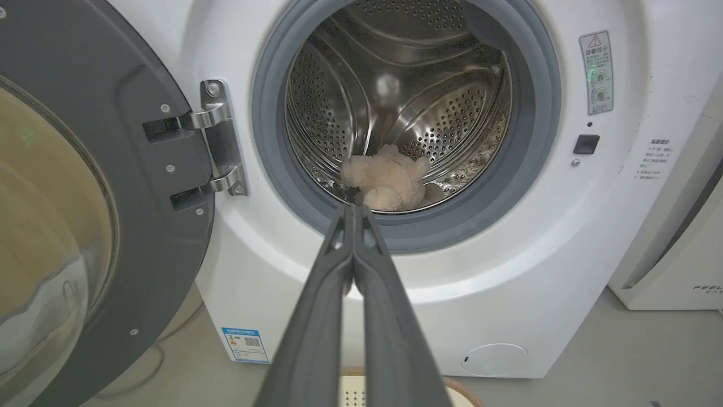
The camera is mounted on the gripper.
[INFO] greater camera distance (the surface at 149,298, the surface at 60,284): the surface at 149,298
[INFO] the surface at 389,110 observed depth: 532 millimetres
[INFO] distance from the surface at 284,33 to the surface at 165,250: 257 millimetres
[INFO] measured distance the surface at 149,298 to the surface at 242,306: 172 millimetres
[INFO] camera depth of the surface at 236,26: 269 millimetres
[INFO] farther of the surface at 165,250 and the surface at 242,306: the surface at 242,306
